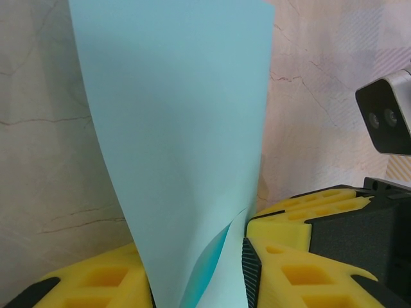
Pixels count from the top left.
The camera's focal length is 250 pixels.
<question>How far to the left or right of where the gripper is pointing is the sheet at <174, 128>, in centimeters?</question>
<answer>Probably 1.1 centimeters to the left.</answer>
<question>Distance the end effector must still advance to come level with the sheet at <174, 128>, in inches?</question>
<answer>Something like 0.8 inches.</answer>
